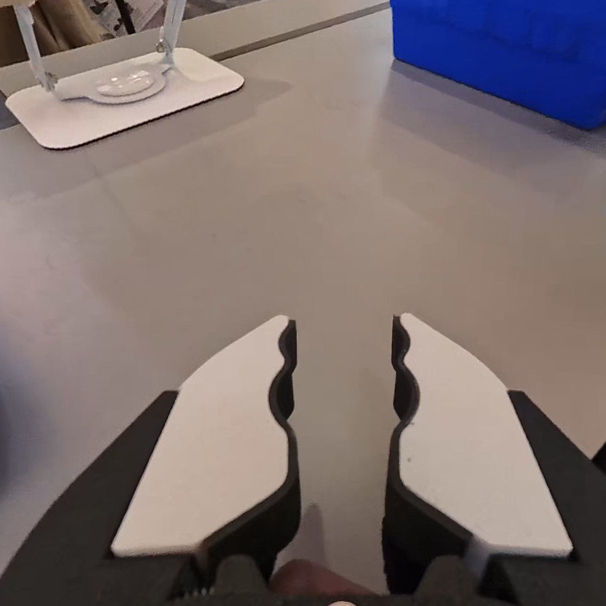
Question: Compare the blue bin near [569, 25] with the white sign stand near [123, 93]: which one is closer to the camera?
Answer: the blue bin

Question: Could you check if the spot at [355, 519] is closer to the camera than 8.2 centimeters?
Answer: no

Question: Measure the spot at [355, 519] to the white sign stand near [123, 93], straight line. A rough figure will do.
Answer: approx. 50 centimeters

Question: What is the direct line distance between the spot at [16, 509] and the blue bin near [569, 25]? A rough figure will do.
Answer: approx. 51 centimeters

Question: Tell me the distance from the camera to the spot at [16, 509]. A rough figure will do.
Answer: approx. 19 centimeters

